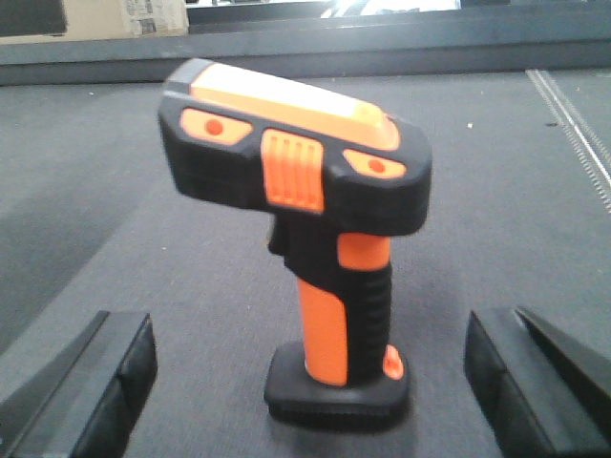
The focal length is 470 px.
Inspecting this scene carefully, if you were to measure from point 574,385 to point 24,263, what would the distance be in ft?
1.443

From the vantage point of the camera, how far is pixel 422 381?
0.274m

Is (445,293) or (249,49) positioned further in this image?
(249,49)

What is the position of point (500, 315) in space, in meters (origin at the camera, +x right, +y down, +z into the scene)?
(0.043, 0.022, 0.104)

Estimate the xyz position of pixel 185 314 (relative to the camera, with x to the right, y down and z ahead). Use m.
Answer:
(-0.085, 0.071, 0.339)

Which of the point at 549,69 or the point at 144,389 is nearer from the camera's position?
the point at 144,389

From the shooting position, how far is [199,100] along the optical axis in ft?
0.552

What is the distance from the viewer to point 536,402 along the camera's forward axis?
0.270 ft

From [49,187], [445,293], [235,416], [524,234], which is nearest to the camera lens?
[235,416]

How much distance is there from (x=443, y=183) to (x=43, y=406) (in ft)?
1.396

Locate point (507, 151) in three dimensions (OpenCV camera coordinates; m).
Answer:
(0.214, -0.067, 0.503)

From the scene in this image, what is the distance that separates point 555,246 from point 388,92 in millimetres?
395

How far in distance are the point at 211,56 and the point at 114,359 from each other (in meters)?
0.799

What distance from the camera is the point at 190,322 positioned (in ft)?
1.091

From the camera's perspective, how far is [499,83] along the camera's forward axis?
681mm

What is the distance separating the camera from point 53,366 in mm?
90

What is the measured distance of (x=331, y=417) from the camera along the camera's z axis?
0.845 feet

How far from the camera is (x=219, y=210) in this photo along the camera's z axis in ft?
1.500

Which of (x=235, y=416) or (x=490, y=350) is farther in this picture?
(x=235, y=416)

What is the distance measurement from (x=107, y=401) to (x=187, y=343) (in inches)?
9.36

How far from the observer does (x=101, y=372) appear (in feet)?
0.296

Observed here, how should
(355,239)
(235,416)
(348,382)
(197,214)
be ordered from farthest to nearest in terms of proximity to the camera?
(197,214) → (235,416) → (348,382) → (355,239)

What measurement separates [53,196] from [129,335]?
480 mm
